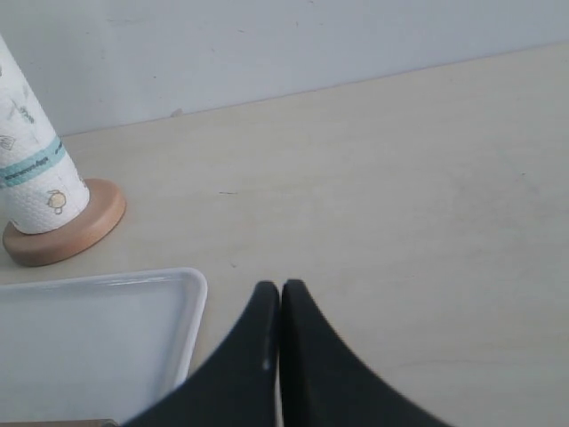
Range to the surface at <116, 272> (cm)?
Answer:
About 42.4cm.
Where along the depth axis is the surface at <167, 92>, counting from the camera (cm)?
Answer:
I'd say 67.4cm.
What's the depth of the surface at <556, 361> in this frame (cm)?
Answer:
I'd say 26.9cm.
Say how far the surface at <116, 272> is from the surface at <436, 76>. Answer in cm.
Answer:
My estimate is 49.6cm.
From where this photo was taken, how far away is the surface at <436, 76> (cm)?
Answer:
63.0cm, roughly.
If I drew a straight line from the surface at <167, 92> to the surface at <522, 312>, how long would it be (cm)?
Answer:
Somewhere around 55.8cm.
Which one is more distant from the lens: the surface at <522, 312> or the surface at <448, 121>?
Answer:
the surface at <448, 121>
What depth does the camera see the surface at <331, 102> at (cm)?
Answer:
Somewhere near 63.2cm.
